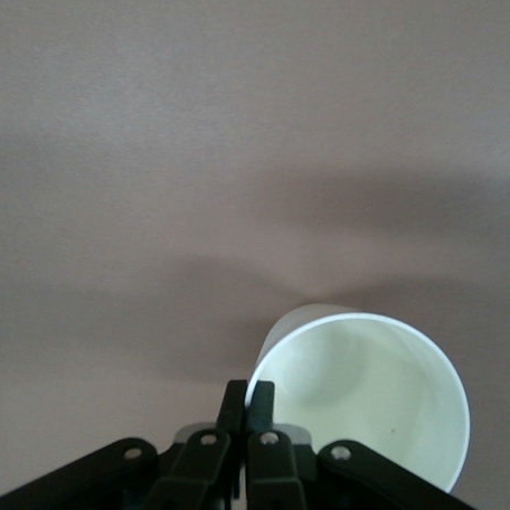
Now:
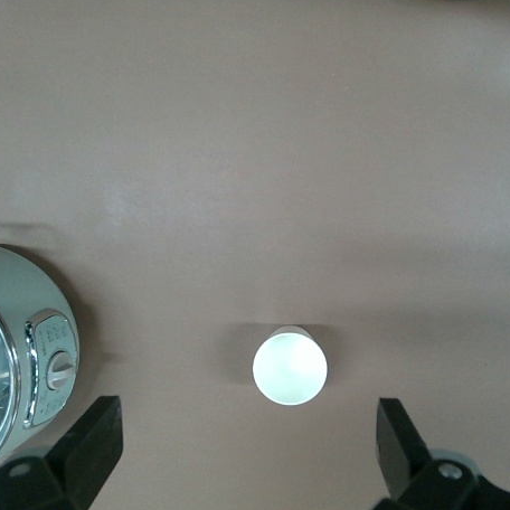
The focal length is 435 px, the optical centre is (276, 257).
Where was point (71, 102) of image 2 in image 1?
out of view
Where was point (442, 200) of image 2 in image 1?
out of view
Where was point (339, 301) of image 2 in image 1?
[412, 219]
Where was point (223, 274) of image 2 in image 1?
[149, 140]
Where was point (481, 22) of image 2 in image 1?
out of view
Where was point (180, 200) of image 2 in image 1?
out of view
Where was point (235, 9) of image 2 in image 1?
out of view
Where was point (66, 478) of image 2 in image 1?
on the gripper
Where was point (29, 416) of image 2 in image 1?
out of view
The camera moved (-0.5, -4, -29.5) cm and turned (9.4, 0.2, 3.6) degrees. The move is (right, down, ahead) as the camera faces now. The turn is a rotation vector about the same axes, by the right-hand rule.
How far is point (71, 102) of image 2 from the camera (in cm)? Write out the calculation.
Match in image 1: out of view, so can't triangulate
Depth: about 52.1 cm
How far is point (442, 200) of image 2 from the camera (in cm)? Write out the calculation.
Match in image 1: out of view, so can't triangulate
Depth: about 51.4 cm
